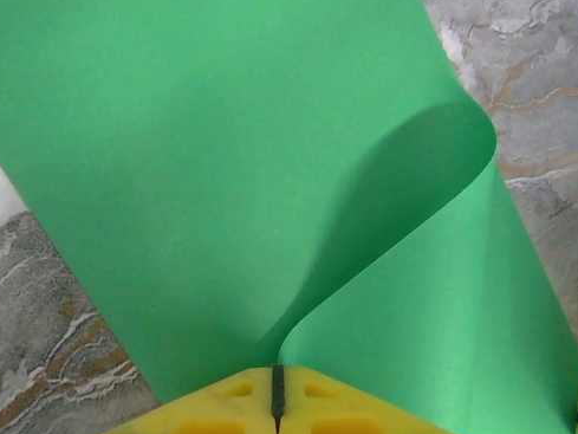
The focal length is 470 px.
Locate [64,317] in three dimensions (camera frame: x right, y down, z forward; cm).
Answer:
(-4.0, 1.8, 8.1)

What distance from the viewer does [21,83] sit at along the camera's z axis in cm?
7.8

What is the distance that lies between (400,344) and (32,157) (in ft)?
0.270

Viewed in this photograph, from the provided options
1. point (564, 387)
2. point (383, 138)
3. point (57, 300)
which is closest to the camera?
point (57, 300)

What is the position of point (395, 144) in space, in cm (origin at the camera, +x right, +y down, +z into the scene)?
(2.4, -1.6, 10.6)

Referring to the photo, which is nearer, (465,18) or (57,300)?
(57,300)

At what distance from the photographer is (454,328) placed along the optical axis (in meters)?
0.107

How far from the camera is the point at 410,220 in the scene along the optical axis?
0.108 m

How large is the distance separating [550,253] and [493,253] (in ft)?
0.065

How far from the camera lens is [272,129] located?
0.095 meters

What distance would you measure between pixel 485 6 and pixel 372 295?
0.077 metres

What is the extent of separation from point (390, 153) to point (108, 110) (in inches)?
2.37

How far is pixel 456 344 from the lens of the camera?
108mm

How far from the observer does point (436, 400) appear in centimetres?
10.6

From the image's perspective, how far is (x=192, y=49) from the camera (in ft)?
0.292

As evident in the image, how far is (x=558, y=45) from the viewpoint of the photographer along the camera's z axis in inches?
4.92

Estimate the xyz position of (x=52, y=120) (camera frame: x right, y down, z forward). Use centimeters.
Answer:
(-4.2, -1.7, 8.0)

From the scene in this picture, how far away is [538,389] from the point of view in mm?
123

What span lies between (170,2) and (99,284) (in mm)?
55

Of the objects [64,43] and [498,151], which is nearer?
[64,43]

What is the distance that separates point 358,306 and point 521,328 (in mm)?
50

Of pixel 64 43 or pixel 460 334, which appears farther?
pixel 460 334

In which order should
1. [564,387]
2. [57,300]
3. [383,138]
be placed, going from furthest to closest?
[564,387]
[383,138]
[57,300]
